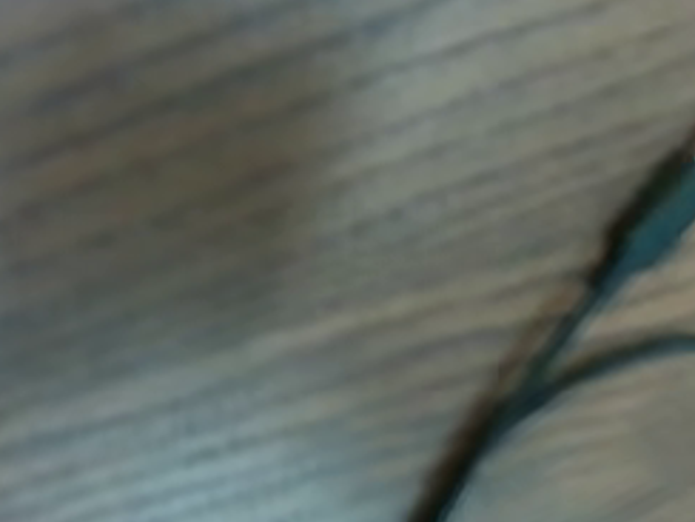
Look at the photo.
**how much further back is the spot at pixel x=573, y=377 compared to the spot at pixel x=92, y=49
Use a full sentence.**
The depth gap between the spot at pixel x=92, y=49 and the farther spot at pixel x=573, y=377 is 3 cm.

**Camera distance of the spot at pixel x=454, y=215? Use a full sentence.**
By my estimate, the spot at pixel x=454, y=215 is 20 cm from the camera.

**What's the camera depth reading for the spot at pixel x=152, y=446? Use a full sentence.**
Seen from the camera, the spot at pixel x=152, y=446 lies at a depth of 21 cm.

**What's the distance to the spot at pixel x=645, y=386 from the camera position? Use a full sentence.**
The z-distance from the camera to the spot at pixel x=645, y=386 is 22 cm.

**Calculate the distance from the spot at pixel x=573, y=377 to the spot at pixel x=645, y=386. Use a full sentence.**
The straight-line distance between the spot at pixel x=573, y=377 and the spot at pixel x=645, y=386 is 2 cm.

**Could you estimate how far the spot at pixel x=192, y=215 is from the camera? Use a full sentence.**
The camera depth at the spot at pixel x=192, y=215 is 19 cm.

